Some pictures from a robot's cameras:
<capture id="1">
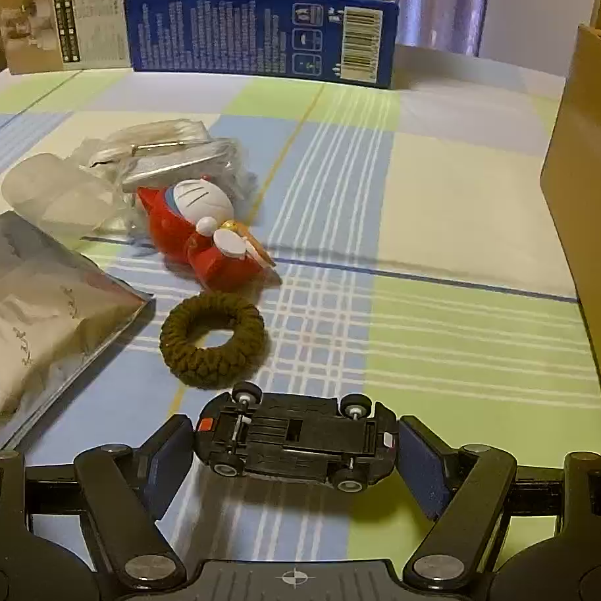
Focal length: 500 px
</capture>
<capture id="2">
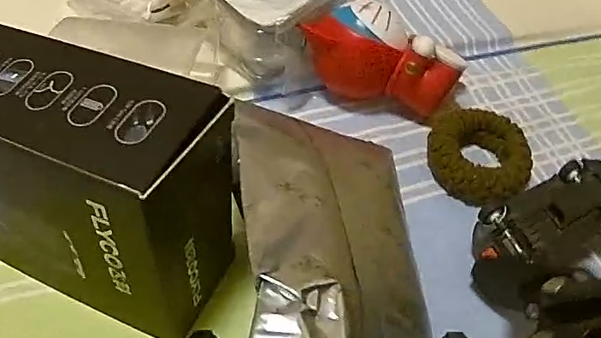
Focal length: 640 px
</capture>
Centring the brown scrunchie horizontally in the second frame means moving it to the left.
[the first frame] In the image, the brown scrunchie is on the left.
